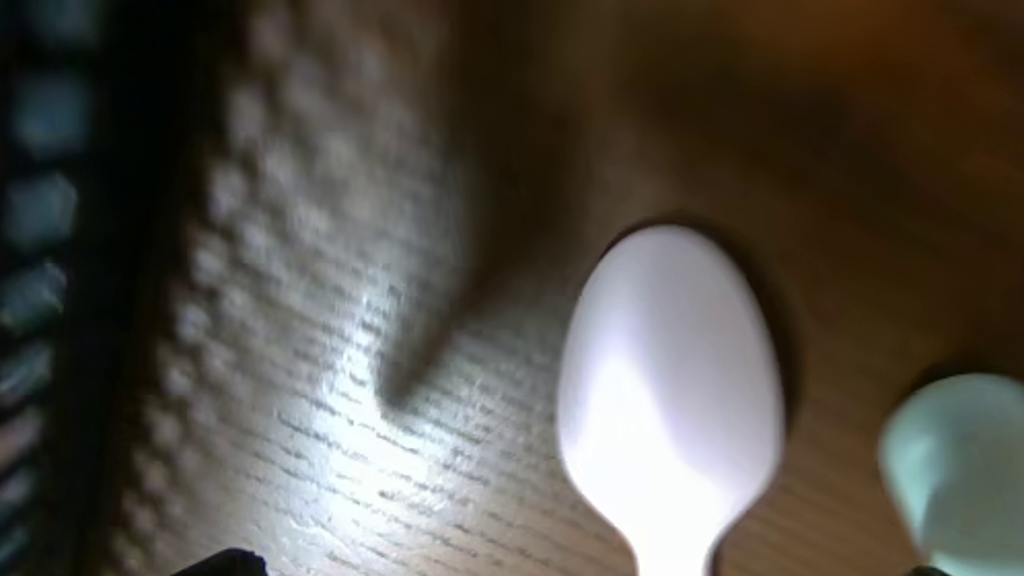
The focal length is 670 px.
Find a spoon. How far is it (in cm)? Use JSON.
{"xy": [671, 389], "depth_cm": 10.1}
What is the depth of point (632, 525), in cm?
11.4
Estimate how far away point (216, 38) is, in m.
0.09
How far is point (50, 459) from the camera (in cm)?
11.8
